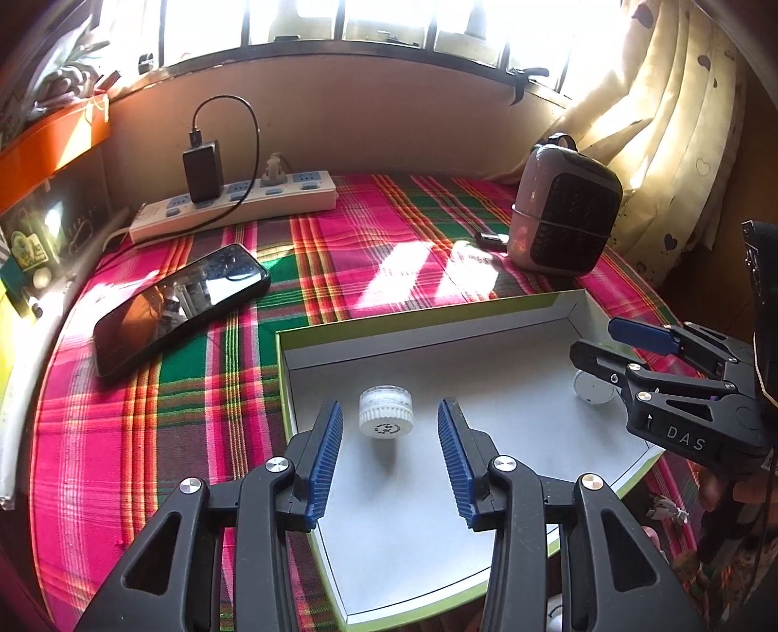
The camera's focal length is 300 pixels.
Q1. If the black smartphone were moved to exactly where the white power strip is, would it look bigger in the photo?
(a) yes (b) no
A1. b

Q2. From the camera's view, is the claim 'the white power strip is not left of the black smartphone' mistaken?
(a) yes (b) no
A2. b

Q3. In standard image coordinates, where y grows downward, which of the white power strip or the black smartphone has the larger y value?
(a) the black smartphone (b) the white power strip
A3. a

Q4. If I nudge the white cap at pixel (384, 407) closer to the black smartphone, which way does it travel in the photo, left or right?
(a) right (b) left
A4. b

